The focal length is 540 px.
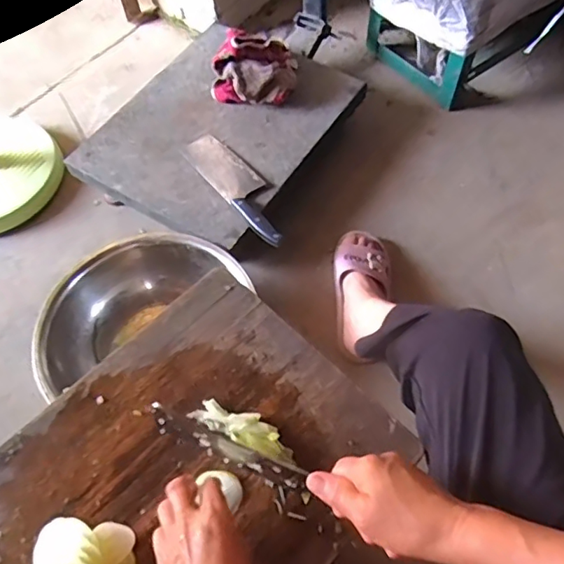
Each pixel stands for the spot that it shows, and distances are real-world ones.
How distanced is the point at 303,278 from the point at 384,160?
0.32 meters

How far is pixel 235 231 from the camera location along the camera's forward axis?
97.9 cm

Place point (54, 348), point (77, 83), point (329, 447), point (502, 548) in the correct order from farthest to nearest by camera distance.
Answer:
1. point (77, 83)
2. point (54, 348)
3. point (329, 447)
4. point (502, 548)

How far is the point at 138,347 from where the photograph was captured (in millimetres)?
624

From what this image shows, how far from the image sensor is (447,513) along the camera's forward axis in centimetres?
38.2

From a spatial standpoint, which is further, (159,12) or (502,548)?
(159,12)

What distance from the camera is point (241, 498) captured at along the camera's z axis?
52.9 cm

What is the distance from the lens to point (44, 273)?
1.09 m

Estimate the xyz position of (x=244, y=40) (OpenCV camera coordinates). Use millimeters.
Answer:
(-75, -484, 1094)

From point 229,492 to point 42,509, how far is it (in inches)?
7.30

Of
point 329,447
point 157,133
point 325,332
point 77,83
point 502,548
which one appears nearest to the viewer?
point 502,548

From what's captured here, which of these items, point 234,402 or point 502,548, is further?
point 234,402

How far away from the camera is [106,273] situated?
0.85 metres

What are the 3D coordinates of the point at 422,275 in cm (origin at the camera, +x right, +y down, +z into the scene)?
(27.4, -1.3, 106.4)

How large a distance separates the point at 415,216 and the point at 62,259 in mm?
733

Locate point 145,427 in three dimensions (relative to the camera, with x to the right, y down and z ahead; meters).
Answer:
(-0.144, 0.154, 0.573)

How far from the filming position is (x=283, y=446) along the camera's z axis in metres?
0.55

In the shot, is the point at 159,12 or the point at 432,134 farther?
the point at 159,12

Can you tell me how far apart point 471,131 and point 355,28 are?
386 mm

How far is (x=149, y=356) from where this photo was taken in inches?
24.31

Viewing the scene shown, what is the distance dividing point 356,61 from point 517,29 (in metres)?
0.39

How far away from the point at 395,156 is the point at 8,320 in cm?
84.8

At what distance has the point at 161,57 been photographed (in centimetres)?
137.7
